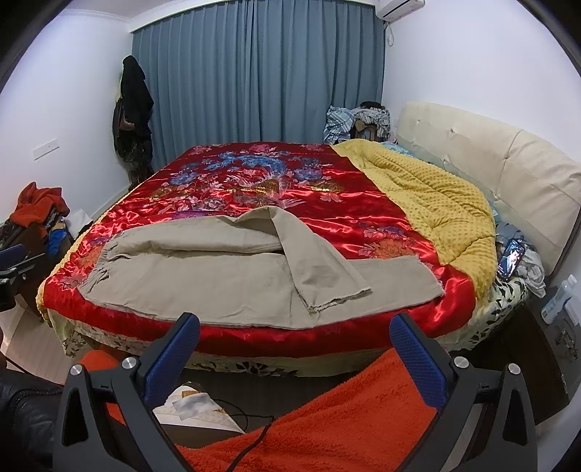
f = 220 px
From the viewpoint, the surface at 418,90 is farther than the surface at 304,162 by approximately 0.4 metres.
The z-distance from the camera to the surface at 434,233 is 0.7 metres.
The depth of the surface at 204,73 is 2.1 metres.
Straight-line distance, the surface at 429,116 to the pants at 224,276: 2.2 metres.
